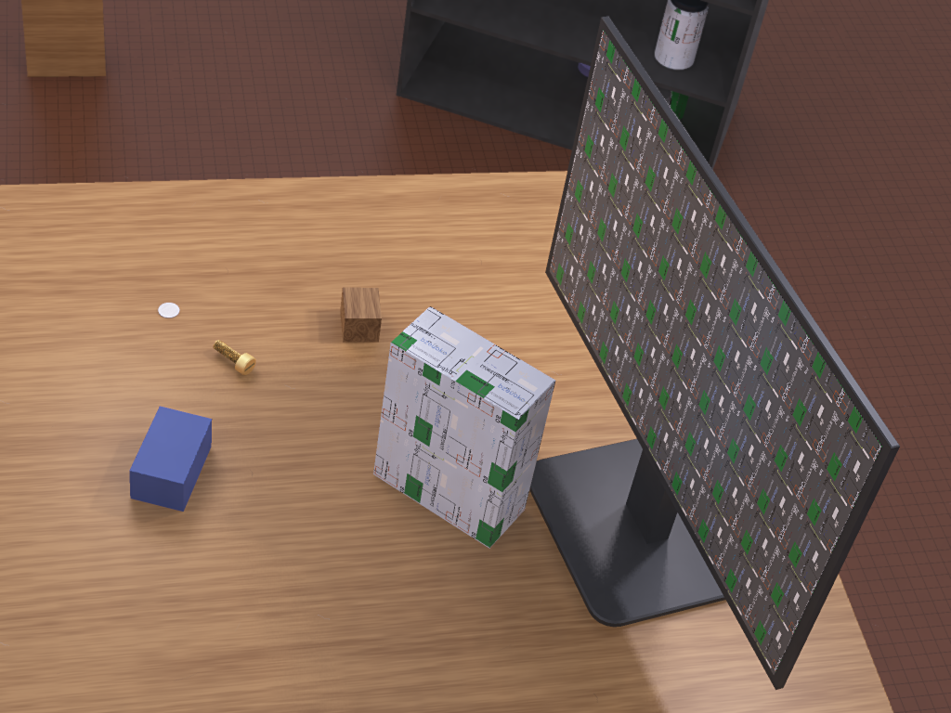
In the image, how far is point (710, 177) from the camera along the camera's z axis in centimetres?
146.8

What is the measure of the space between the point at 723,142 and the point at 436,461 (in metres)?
1.908

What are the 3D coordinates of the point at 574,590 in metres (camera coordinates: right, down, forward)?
(0.101, 0.240, 1.717)

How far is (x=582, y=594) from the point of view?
1.706m

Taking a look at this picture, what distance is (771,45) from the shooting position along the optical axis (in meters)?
3.709

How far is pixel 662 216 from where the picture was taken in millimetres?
1566

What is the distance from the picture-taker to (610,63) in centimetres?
161.2

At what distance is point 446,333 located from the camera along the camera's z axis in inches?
65.15

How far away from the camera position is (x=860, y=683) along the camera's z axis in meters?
1.684

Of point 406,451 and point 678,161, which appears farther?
point 406,451

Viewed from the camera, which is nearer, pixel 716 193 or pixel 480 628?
pixel 716 193

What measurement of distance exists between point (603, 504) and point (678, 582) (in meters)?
0.120

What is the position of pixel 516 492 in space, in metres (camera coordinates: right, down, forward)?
(0.042, 0.139, 1.718)

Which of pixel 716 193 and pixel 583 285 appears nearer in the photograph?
pixel 716 193

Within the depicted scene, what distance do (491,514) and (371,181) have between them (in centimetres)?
57.6

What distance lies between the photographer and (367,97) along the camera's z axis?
3401mm

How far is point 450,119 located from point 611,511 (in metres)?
1.742
